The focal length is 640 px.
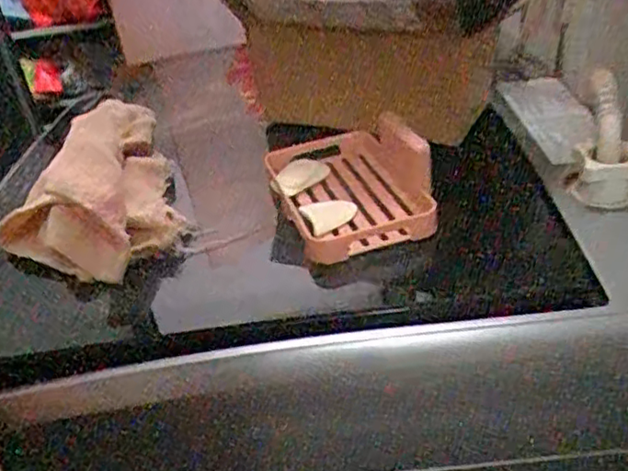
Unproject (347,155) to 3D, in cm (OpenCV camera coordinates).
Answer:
(2.5, -6.0, 48.2)

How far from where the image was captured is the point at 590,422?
0.351m

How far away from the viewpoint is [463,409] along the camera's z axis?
0.353m

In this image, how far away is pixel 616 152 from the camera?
0.436m

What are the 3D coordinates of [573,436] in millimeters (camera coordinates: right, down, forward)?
(144, 111, 355)

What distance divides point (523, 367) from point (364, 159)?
0.198 meters

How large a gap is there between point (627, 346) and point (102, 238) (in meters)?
0.305

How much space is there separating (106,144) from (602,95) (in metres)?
0.353

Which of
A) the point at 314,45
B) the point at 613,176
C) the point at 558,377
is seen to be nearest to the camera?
the point at 558,377

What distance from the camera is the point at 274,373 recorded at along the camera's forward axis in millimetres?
351

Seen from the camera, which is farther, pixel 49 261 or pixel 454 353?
pixel 49 261

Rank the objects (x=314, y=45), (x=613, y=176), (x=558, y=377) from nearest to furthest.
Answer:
(x=558, y=377), (x=613, y=176), (x=314, y=45)

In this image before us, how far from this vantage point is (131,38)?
28.61 inches

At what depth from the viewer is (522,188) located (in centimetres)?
42.9

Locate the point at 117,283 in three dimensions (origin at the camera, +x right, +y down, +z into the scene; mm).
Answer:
(-121, 30, 390)

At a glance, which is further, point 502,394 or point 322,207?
point 322,207

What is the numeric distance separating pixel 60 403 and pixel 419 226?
231mm

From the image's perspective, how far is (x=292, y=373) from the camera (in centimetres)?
35.1

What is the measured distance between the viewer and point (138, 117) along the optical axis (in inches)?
19.91

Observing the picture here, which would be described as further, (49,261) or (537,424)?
(49,261)

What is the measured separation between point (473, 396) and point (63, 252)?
26.8 cm

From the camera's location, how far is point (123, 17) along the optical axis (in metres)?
0.724

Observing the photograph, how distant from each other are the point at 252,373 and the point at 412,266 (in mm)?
113
